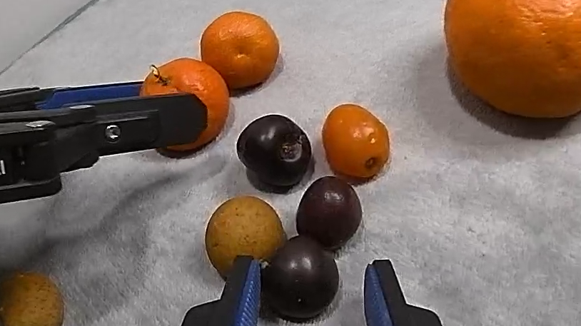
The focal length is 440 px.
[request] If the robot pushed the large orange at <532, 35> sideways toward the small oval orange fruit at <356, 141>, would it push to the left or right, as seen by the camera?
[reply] Left
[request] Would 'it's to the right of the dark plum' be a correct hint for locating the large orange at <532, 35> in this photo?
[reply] Yes
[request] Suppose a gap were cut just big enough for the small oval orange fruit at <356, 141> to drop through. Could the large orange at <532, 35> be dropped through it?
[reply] No
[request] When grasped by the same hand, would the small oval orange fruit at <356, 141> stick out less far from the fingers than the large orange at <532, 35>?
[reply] Yes
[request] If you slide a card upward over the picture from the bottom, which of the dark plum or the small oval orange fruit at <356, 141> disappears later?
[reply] The small oval orange fruit
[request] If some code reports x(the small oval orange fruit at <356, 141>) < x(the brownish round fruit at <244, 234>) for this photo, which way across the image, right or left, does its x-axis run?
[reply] Left
